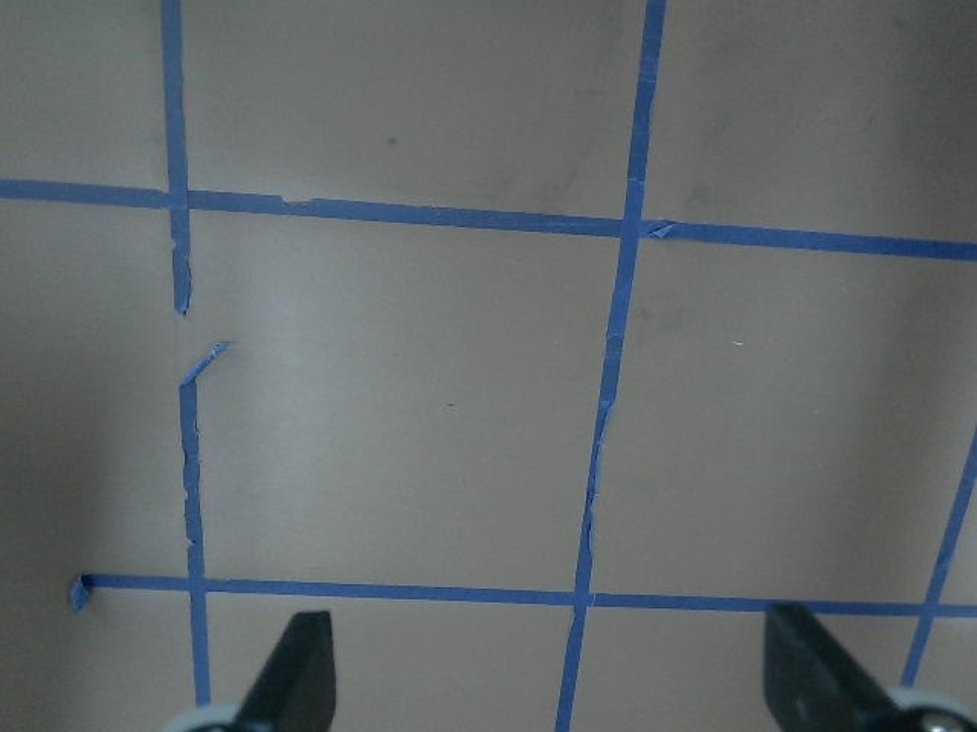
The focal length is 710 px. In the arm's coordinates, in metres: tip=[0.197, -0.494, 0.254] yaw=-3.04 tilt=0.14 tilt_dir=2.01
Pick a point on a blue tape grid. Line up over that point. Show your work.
Blue tape grid: pixel (177, 199)
Going straight down, the gripper lands at: (493, 366)
Gap right in the image: about -0.166 m
Gap up in the image: about 0.099 m
Image right, in the arm's axes = (cos(yaw), sin(yaw)) = (cos(-3.04), sin(-3.04)) = (-0.995, -0.101)
Image up, in the arm's axes = (-sin(yaw), cos(yaw)) = (0.101, -0.995)
Move = gap right * image right + gap up * image up = -0.166 * (-0.995, -0.101) + 0.099 * (0.101, -0.995) = (0.175, -0.082) m
Target = tip + move = (0.197, -0.494) + (0.175, -0.082) = (0.372, -0.576) m
Distance to move = sqrt(0.175^2 + (-0.082)^2) = 0.193 m
Already lined up (within 0.02 m)? 0.193 >= 0.02, so no
